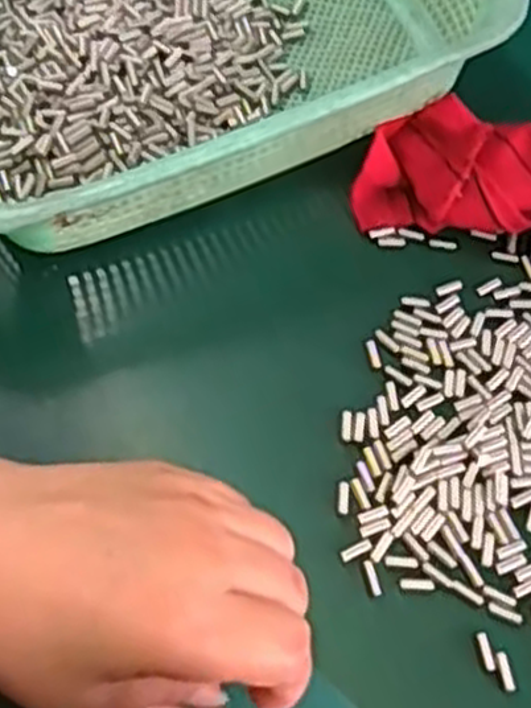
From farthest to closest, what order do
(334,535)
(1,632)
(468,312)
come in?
(468,312), (334,535), (1,632)

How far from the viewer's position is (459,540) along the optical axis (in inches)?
15.95

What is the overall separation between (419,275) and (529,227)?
0.060m

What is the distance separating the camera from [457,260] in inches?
18.16

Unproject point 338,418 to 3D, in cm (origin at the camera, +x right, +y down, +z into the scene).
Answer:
(3.2, 2.6, 42.5)

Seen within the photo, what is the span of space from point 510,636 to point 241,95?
0.919 ft

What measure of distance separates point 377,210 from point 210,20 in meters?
0.144

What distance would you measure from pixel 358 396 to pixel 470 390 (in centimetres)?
5.1

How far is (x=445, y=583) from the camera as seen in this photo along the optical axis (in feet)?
1.308

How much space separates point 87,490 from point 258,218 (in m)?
0.188

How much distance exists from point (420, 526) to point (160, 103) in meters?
0.233

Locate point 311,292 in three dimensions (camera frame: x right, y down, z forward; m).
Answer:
(0.022, -0.030, 0.457)

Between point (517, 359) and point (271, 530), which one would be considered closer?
point (271, 530)

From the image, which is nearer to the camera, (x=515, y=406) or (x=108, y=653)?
(x=108, y=653)

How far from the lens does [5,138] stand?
0.462 meters

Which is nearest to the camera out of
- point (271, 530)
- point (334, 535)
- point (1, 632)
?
point (1, 632)

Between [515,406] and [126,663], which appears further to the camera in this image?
[515,406]

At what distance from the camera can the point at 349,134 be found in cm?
45.9

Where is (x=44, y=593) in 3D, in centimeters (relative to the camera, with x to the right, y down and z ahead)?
(-6.6, 7.0, 31.1)

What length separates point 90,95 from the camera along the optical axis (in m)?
0.462

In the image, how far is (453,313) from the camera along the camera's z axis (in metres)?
0.448

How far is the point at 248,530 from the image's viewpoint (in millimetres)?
355

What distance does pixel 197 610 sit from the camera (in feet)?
1.039
